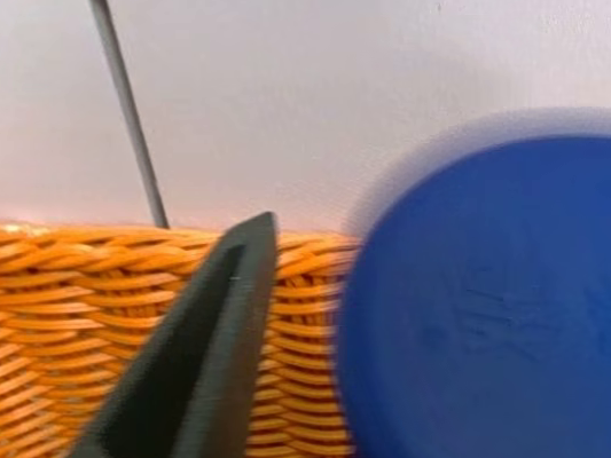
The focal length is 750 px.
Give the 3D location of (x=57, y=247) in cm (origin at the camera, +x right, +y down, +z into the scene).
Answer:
(-6.7, 0.6, 21.5)

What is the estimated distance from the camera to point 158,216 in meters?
0.22

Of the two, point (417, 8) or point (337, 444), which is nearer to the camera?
point (417, 8)

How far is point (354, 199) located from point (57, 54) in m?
0.08

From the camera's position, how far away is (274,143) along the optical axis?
0.19 meters

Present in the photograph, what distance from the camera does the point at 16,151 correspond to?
0.665ft

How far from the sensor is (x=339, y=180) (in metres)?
0.20

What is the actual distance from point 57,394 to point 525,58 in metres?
0.17

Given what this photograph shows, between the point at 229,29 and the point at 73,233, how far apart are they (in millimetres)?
79

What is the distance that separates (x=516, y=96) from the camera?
178mm

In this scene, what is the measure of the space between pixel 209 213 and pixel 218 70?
0.05 metres

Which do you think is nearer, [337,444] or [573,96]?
[573,96]

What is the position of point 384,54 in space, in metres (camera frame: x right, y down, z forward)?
(0.019, -0.040, 0.173)

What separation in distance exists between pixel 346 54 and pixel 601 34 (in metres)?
0.06

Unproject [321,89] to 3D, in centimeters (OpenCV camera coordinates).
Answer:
(0.4, -3.3, 18.2)

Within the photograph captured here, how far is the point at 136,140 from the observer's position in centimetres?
19.8

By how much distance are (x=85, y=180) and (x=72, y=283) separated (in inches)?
1.23

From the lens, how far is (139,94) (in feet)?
0.61

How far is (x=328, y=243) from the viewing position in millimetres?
208

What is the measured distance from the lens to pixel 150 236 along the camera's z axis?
0.702 ft
